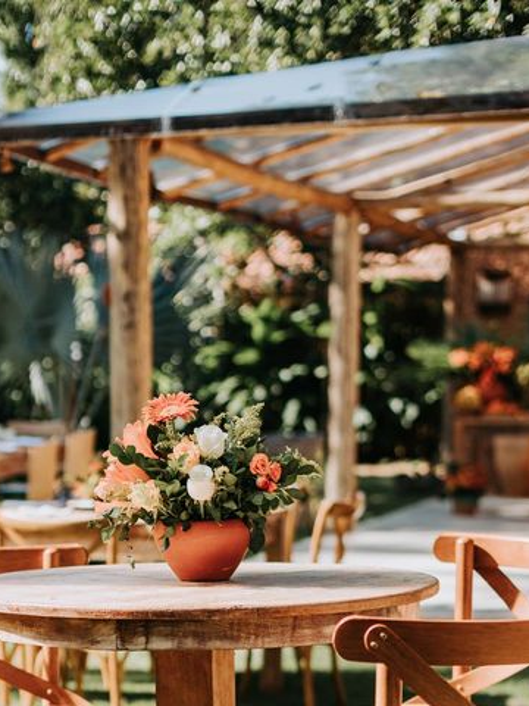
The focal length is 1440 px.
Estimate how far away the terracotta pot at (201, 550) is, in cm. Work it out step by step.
Opposite edges: (163, 551), (247, 550)
Physical size ≈ 20.7 cm
Apparent size = √((247 - 163)² + (551 - 550)²) = 84 px
Depth = focal length · physical size / apparent size = 1440 · 20.7 / 84 = 354.9 cm
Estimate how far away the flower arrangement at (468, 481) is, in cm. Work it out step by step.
Opposite edges: (445, 479), (485, 479)
Physical size ≈ 32.8 cm
Apparent size = 485 - 445 = 40 px
Depth = focal length · physical size / apparent size = 1440 · 32.8 / 40 = 1180.8 cm
